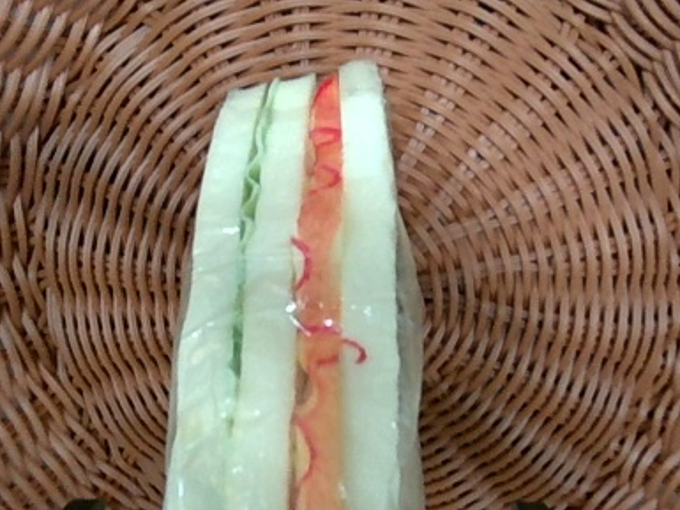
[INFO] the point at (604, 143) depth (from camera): 21.1 cm.
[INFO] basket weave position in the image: (645, 267)
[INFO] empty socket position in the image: Can't see any empty socket.
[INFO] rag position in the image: No rag in view.
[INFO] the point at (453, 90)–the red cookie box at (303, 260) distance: No red cookie box visible.
